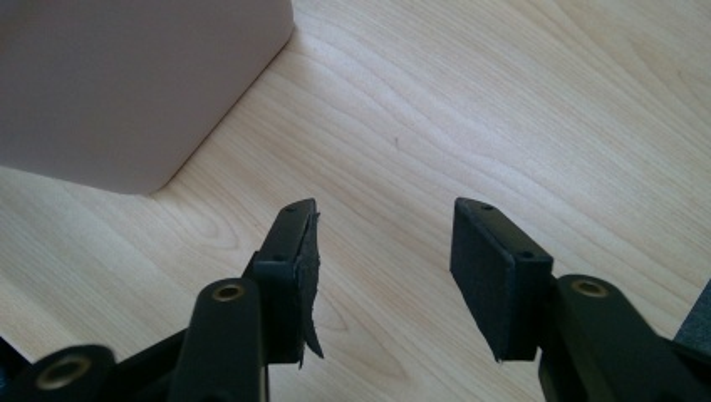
<question>Let me know whether the spot at [524, 250] is farther from the camera than 4 centimetres. (yes/no)</question>
<answer>yes</answer>
<question>The spot at [165, 22] — depth, in cm? Just the number.</question>
<answer>13.6</answer>
<question>Estimate how far from the lens the spot at [272, 183] is. I need it in cm. Just the number.</question>
<answer>21.1</answer>
<question>The spot at [446, 103] — depth, in cm? Just the number.</question>
<answer>21.5</answer>
<question>Tell me how far into the scene the spot at [478, 349] sits, measured from the camera. I need it in cm. Just the number.</question>
<answer>19.4</answer>
<question>How far into the scene is the spot at [349, 267], counting from the camera, in cm? Just the number.</question>
<answer>20.3</answer>
<question>Taking depth into account, what's the distance between the spot at [478, 349] and the spot at [446, 103], in cm? Just the number.</question>
<answer>13.9</answer>
<question>How far away does the spot at [289, 238] sit from the point where this was shot, in cm? Just the number.</question>
<answer>8.4</answer>
